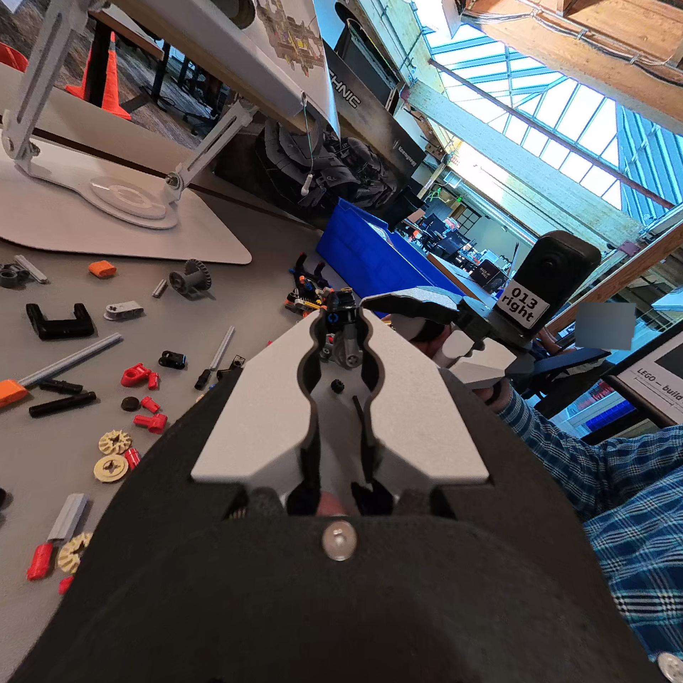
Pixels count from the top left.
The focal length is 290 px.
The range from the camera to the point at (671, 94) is 279.4cm.
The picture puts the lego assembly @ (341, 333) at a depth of 14.8cm.
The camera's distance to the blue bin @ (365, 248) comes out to 48.8cm.
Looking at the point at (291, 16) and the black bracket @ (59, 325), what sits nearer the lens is the black bracket @ (59, 325).
